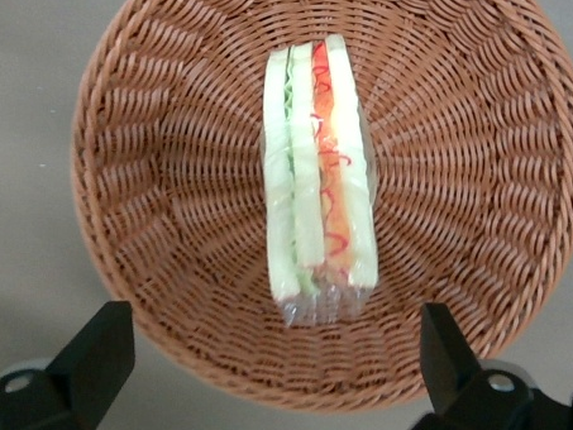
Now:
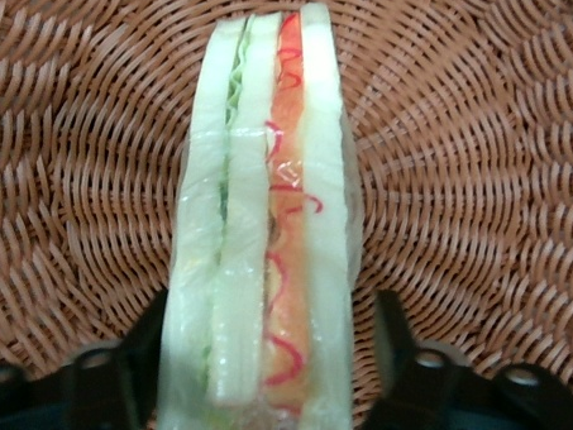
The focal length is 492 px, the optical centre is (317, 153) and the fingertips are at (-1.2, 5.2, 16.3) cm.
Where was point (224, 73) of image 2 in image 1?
[280, 86]
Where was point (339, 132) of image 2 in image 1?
[357, 117]
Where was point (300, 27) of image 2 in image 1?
[326, 51]
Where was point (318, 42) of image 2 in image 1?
[338, 61]
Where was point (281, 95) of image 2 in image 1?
[319, 97]
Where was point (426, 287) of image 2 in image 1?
[428, 224]
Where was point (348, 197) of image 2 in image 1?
[366, 156]
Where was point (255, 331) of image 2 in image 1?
[319, 230]
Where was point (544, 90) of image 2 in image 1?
[496, 78]
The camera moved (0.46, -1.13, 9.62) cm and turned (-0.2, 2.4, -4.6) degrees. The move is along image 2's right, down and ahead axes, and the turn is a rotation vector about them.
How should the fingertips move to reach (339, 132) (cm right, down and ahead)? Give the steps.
Match in image 1: (357, 117)
Lens distortion: small
With the camera's turn undone = (357, 117) rotated by (0.2, -2.4, 4.6) degrees = (339, 118)
Shift in y = 118 − 132 = -14 px
Pixels from centre = 118 − 153 = -35 px
Depth = (focal length × move down − pixels from centre × move ahead) / shift = (492 × (-1.13) − (-35) × 9.62) / (-14) = (-555.96 − (-336.7)) / (-14) = -219.26 / (-14) = 15.7 cm
Right of the camera = (x − centre x) × depth / focal length = (339 − 317) × 15.7 / 492 = 0.7 cm
Down from the camera = (y − centre y) × depth / focal length = (132 − 153) × 15.7 / 492 = -0.7 cm
From the fingertips = (right, down, depth) − fingertips = (0.7, -0.7, 15.7) − (-1.2, 5.2, 16.3) = (1.9, -5.9, -0.6) cm
Between the fingers? no
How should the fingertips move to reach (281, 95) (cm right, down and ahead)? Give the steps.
Match in image 1: (319, 97)
Lens distortion: small
With the camera's turn undone = (319, 97) rotated by (0.2, -2.4, 4.6) degrees = (303, 95)
Shift in x = 303 − 281 = 22 px
Pixels from centre = 303 − 317 = -14 px
Depth = (focal length × move right − pixels from centre × move ahead) / shift = (492 × 0.46 − (-14) × 9.62) / 22 = (226.32 − (-134.68)) / 22 = 361 / 22 = 16.4 cm
Right of the camera = (x − centre x) × depth / focal length = (281 − 317) × 16.4 / 492 = -1.2 cm
Down from the camera = (y − centre y) × depth / focal length = (95 − 153) × 16.4 / 492 = -1.9 cm
From the fingertips = (right, down, depth) − fingertips = (-1.2, -1.9, 16.4) − (-1.2, 5.2, 16.3) = (0.0, -7.1, 0.1) cm
Between the fingers? no
